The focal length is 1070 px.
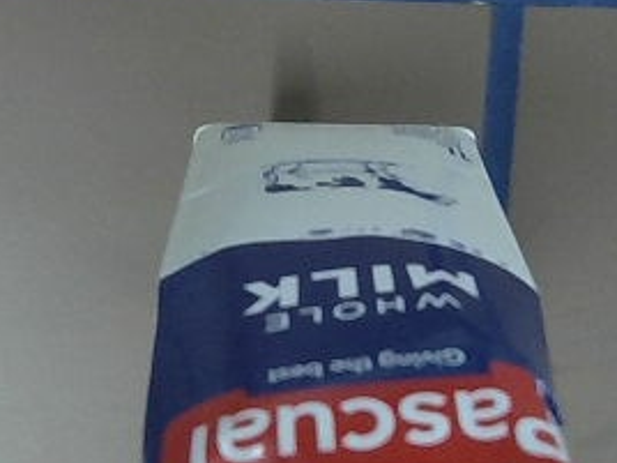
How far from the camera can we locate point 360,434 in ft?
0.43

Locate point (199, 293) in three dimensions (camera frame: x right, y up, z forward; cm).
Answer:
(-1.7, -1.0, 16.6)

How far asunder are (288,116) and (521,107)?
72 millimetres

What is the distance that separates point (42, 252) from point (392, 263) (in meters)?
0.20

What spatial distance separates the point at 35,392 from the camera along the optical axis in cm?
34.3

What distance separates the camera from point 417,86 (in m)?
0.34

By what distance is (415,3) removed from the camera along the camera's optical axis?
13.06 inches

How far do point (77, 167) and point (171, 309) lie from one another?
178mm

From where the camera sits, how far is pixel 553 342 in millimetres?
347

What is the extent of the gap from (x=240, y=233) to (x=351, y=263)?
24mm

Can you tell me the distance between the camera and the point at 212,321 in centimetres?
15.8

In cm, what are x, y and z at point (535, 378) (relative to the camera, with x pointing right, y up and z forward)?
(3.1, -2.0, 14.4)

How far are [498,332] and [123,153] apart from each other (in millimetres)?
206

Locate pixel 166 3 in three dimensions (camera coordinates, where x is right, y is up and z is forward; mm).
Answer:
(-43, 69, 329)

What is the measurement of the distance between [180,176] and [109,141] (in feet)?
0.08

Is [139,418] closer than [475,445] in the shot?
No

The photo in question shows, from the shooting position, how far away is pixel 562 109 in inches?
13.28

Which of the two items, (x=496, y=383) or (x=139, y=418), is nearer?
(x=496, y=383)

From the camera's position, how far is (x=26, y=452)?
34.5 centimetres

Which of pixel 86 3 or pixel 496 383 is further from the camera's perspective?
pixel 86 3

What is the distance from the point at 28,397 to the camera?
34.3 cm
